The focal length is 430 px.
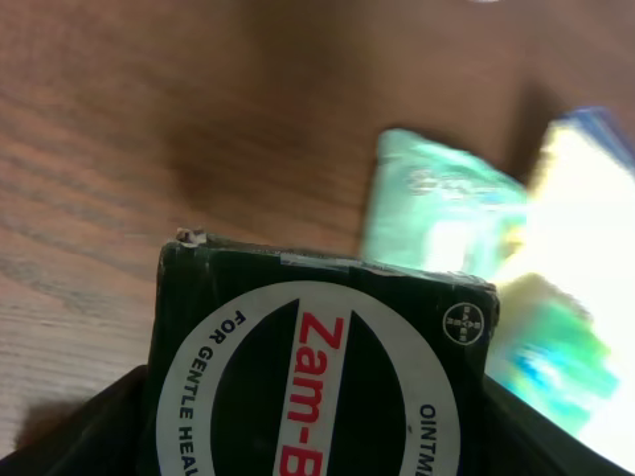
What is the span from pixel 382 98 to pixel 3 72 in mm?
164

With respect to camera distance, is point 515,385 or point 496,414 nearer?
point 496,414

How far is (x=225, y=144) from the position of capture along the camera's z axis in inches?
7.47

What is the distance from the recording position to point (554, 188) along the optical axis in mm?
205

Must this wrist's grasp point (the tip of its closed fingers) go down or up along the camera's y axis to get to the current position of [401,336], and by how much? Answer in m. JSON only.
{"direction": "up", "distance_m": 0.017}

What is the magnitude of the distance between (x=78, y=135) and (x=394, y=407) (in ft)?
0.527

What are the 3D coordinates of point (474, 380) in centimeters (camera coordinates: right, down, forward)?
(2.7, 2.5, 7.5)

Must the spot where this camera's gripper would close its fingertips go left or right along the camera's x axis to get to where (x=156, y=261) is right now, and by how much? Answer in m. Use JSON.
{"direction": "left", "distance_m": 0.063}

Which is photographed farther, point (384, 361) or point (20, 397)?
point (20, 397)

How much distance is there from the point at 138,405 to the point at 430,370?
0.182ft

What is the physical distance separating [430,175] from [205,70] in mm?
110

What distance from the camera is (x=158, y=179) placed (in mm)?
180

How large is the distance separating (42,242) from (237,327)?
0.134m

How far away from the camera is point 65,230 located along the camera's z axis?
0.549 feet

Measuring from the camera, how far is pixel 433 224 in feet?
0.626

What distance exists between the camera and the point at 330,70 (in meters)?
0.206

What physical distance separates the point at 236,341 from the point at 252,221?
0.417 feet

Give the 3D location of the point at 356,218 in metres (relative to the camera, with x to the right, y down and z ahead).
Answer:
(0.019, -0.009, 0.214)

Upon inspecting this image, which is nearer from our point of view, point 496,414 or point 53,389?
point 496,414

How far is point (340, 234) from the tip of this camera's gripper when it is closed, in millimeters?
123

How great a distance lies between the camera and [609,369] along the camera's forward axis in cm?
18.8

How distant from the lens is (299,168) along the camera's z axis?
0.665ft

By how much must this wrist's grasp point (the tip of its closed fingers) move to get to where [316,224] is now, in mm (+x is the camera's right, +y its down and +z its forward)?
(5, -41, 112)

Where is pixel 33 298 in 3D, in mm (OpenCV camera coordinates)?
(-113, 24, 164)

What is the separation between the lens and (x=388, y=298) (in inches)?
2.89
